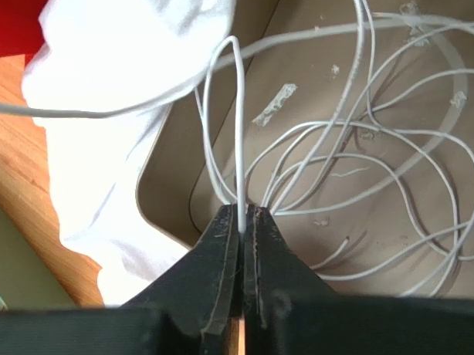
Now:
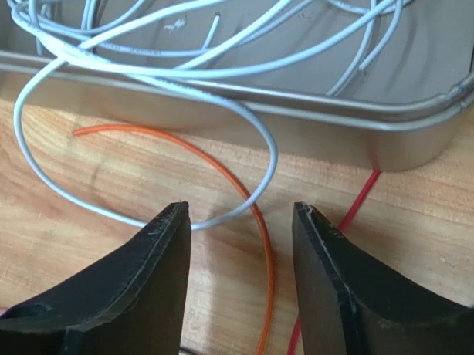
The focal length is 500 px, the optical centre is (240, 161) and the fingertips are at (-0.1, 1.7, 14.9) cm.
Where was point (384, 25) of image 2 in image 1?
[459, 267]
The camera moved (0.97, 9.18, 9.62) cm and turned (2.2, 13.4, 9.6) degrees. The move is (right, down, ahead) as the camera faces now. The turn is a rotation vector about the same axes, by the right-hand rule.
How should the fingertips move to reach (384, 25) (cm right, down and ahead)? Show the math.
Same point in image 1: (459, 267)
Lens distortion: small
Corrected for the turn = (459, 267) rotated by (-2.2, -13.4, -9.6) degrees = (347, 252)
Shift in y = 252 - 25 = 227 px
Pixels from centre = 252 - 161 = 91 px
Depth = (focal length * move down - pixels from centre * move ahead) / shift = (500 * 9.18 - 91 * 9.62) / 227 = (4590 - 875.42) / 227 = 3714.58 / 227 = 16.4 cm
Right of the camera = (x - centre x) * depth / focal length = (384 - 240) * 16.4 / 500 = 4.7 cm
Down from the camera = (y - centre y) * depth / focal length = (25 - 161) * 16.4 / 500 = -4.5 cm
Offset = (right, down, depth) - fingertips = (4.7, -4.5, 16.4) - (-0.1, 1.7, 14.9) = (4.8, -6.2, 1.5) cm
Between the fingers? no
